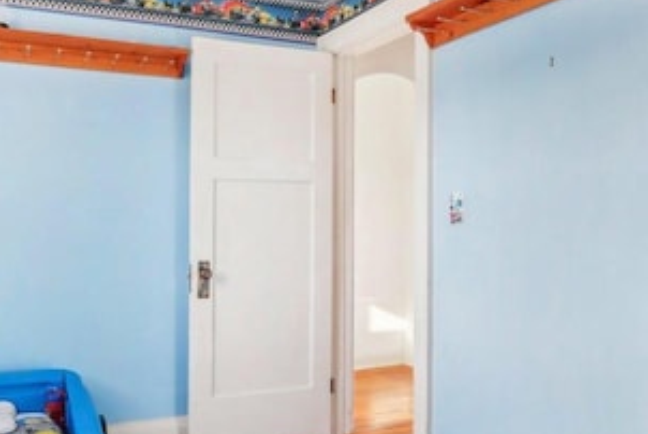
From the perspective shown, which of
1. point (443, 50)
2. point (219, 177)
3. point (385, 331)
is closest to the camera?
point (443, 50)

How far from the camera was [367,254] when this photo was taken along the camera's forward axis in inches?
219

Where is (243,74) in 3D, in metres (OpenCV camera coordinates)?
(-0.44, -0.76, 3.41)

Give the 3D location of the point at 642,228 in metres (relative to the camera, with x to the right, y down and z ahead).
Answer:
(0.95, 0.04, 2.01)

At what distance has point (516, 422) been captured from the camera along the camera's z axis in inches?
96.6

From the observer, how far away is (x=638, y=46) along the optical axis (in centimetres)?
202

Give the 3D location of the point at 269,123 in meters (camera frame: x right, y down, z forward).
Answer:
(-0.31, -0.51, 3.49)

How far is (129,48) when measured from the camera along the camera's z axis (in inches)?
125

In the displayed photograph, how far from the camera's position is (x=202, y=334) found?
330 centimetres

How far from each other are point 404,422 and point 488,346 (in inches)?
66.8

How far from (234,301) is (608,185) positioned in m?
1.97

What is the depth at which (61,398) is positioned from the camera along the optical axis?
2921 mm

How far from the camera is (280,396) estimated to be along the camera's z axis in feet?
11.6

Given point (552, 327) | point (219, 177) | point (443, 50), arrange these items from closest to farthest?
1. point (552, 327)
2. point (443, 50)
3. point (219, 177)

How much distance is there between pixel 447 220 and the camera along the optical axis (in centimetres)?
282

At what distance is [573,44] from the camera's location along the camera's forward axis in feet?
7.32

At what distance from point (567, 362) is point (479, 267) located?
52 cm

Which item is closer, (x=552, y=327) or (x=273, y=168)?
(x=552, y=327)

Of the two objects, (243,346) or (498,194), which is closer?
(498,194)

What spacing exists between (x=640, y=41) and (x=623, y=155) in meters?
0.34

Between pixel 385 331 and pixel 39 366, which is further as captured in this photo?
pixel 385 331

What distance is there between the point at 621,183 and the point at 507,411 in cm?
97

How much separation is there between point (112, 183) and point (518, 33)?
205 centimetres
